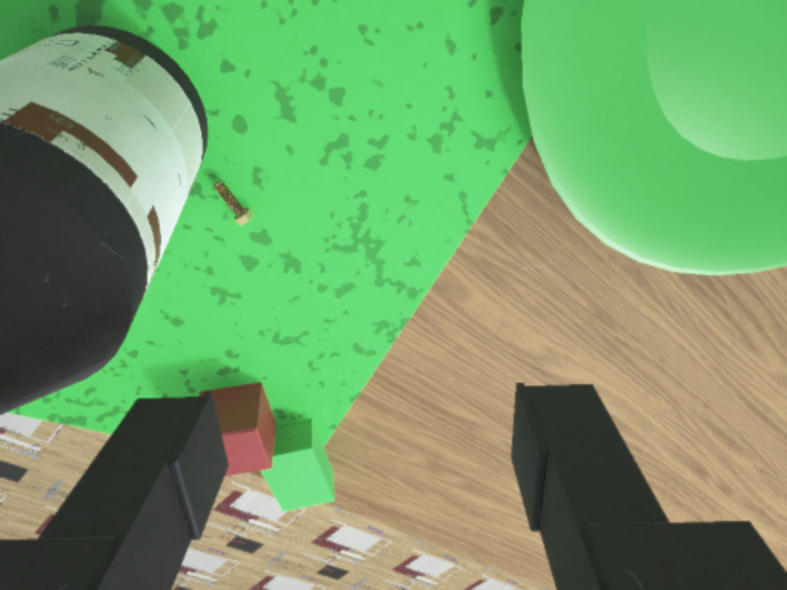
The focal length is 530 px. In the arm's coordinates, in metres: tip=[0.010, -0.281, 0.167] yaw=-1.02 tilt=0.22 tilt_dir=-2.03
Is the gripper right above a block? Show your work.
Block: at (245, 426)
Spot straight below the gripper: (341, 173)
Gap right in the image ≈ -0.061 m
Gap up in the image ≈ -0.117 m
Image right, in the arm's axes = (cos(yaw), sin(yaw)) = (cos(-1.02), sin(-1.02)) = (0.523, -0.852)
Image up, in the arm's axes = (-sin(yaw), cos(yaw)) = (0.852, 0.523)
Move = gap right × image right + gap up × image up = -0.061 × (0.523, -0.852) + (-0.117) × (0.852, 0.523) = (-0.132, -0.009) m
New position = tip + move = (0.010, -0.281) + (-0.132, -0.009) = (-0.122, -0.290) m
Length of the move = √((-0.132)² + (-0.009)²) = 0.132 m
Lined up (within 0.02 m)? 0.132 ≥ 0.02, so no
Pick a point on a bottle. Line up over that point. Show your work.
Bottle: at (86, 197)
Spot straight below the gripper: (341, 173)
Gap right in the image ≈ -0.054 m
Gap up in the image ≈ 0.046 m, after correcting for the viewing angle (in raw pixels, the point is below the landing spot)
Image right, in the arm's axes = (cos(yaw), sin(yaw)) = (cos(-1.02), sin(-1.02)) = (0.523, -0.852)
Image up, in the arm's axes = (-sin(yaw), cos(yaw)) = (0.852, 0.523)
Move = gap right × image right + gap up × image up = -0.054 × (0.523, -0.852) + 0.046 × (0.852, 0.523) = (0.011, 0.070) m
New position = tip + move = (0.010, -0.281) + (0.011, 0.070) = (0.021, -0.211) m
Length of the move = √(0.011² + 0.070²) = 0.071 m
Already lined up (within 0.02 m)? 0.071 ≥ 0.02, so no
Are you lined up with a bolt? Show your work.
Bolt: at (232, 203)
Spot straight below the gripper: (341, 173)
Gap right in the image ≈ -0.047 m
Gap up in the image ≈ -0.006 m
Image right, in the arm's axes = (cos(yaw), sin(yaw)) = (cos(-1.02), sin(-1.02)) = (0.523, -0.852)
Image up, in the arm's axes = (-sin(yaw), cos(yaw)) = (0.852, 0.523)
Move = gap right × image right + gap up × image up = -0.047 × (0.523, -0.852) + (-0.006) × (0.852, 0.523) = (-0.030, 0.037) m
New position = tip + move = (0.010, -0.281) + (-0.030, 0.037) = (-0.020, -0.244) m
Length of the move = √((-0.030)² + 0.037²) = 0.048 m
Lined up (within 0.02 m)? 0.048 ≥ 0.02, so no
